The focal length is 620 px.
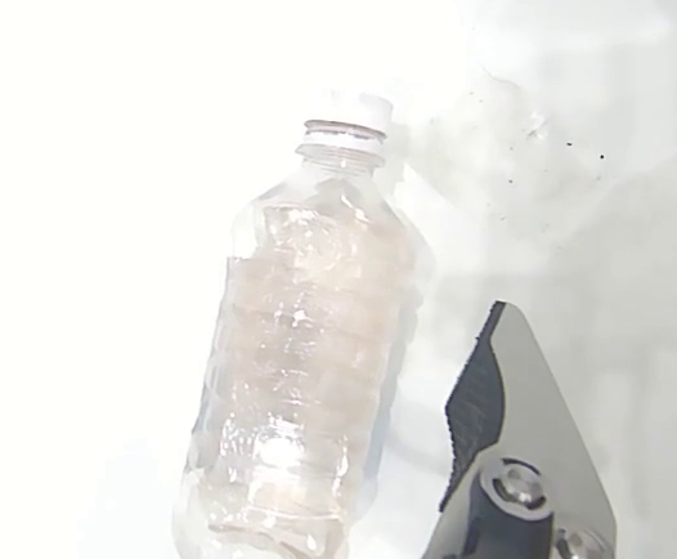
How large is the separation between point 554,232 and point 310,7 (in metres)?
0.131

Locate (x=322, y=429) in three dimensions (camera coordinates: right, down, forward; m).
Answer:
(-0.005, 0.052, 0.218)

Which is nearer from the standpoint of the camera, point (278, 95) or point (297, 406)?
point (297, 406)

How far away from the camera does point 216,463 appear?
22.0 centimetres

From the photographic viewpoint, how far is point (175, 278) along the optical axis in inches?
10.74

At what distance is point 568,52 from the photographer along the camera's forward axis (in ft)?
0.826

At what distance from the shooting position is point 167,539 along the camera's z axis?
27.9 cm

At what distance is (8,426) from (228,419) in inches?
5.82

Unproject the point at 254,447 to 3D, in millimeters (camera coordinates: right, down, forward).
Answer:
(-29, 59, 218)

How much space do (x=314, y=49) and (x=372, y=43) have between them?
23mm

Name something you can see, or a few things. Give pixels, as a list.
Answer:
- clear plastic bottle (303, 350)

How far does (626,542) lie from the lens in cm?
25.8

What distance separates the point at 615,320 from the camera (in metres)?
0.255

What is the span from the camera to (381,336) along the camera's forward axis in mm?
228

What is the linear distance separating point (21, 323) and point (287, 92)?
0.559ft

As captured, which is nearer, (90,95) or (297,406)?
(297,406)

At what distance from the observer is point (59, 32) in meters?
0.273

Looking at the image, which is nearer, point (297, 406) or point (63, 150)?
point (297, 406)
